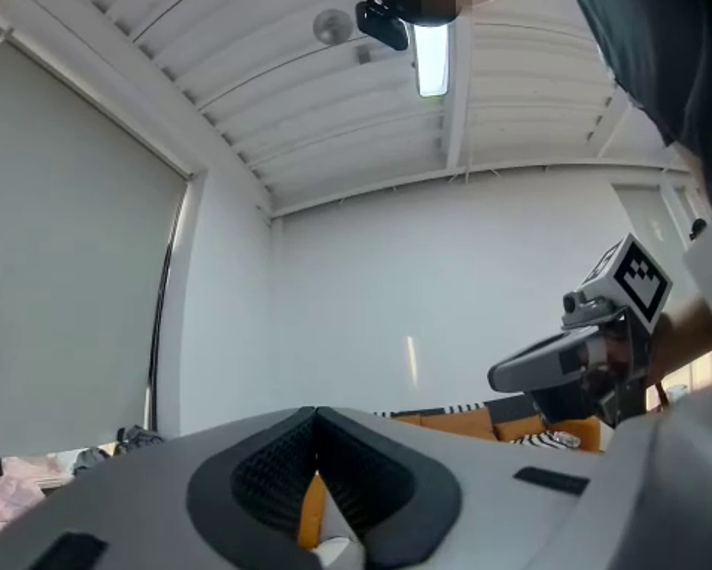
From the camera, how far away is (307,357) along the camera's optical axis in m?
1.869

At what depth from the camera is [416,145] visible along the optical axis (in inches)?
78.44

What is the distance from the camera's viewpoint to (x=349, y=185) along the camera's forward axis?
2189mm

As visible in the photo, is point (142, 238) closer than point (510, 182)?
Yes

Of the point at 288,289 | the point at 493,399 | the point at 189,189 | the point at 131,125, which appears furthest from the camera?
the point at 288,289

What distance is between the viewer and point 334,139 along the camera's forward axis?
1793mm

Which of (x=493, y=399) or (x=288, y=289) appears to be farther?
(x=288, y=289)

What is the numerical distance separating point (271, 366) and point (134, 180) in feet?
5.947

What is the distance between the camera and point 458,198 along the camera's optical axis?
2.191m

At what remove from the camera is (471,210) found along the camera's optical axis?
83.96 inches

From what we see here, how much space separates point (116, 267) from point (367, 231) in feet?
6.580

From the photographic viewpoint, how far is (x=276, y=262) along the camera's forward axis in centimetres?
221.3

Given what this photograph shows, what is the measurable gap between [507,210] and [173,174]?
2.966 metres

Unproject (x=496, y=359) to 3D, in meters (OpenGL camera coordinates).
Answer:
(1.166, -0.583, -1.689)

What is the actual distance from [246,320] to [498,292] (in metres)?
2.130

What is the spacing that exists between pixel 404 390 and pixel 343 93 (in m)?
2.336

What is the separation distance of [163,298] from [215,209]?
77.2 cm

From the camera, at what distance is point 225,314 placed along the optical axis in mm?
1383

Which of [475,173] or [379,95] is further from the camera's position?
[475,173]

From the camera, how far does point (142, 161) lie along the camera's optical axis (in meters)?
0.969

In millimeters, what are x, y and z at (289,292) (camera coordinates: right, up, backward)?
(-633, -69, -2089)

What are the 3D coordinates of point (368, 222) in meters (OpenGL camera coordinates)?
(0.135, 0.623, -2.229)

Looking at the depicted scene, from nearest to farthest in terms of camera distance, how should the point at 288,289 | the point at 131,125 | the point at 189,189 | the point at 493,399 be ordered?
the point at 131,125 → the point at 189,189 → the point at 493,399 → the point at 288,289
